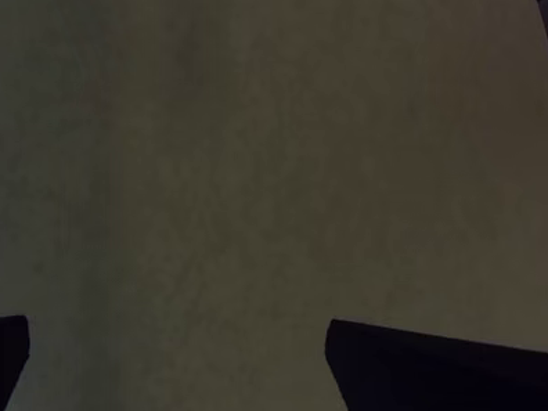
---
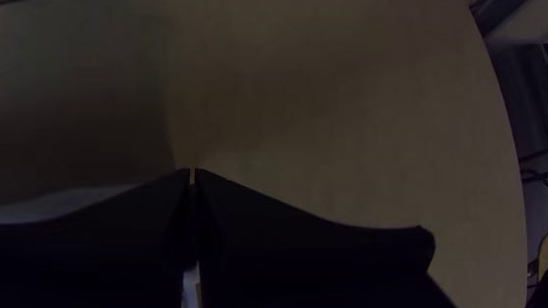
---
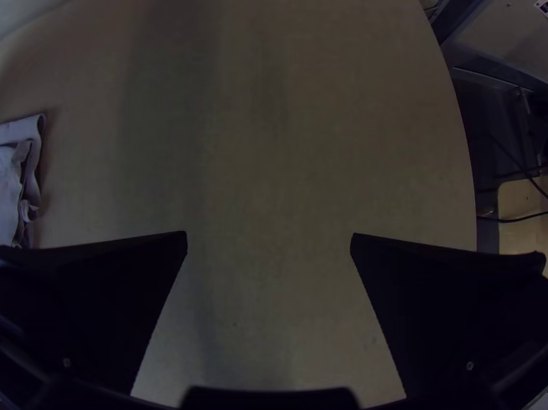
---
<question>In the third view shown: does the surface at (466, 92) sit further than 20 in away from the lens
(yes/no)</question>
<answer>Yes</answer>
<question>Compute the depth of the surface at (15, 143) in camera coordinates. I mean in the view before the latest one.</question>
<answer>7.0 in</answer>
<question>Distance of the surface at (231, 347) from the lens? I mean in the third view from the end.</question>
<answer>9.2 in</answer>
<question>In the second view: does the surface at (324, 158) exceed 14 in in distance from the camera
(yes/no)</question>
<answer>No</answer>
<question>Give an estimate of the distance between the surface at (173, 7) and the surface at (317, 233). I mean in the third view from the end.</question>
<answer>5.9 in</answer>
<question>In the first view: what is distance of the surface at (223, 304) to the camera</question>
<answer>9.3 in</answer>
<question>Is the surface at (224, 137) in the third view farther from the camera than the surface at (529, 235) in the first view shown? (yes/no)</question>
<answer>No</answer>
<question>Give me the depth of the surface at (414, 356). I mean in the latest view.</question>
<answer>2.5 in</answer>
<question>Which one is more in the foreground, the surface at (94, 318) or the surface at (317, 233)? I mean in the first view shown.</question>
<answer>The surface at (94, 318)</answer>
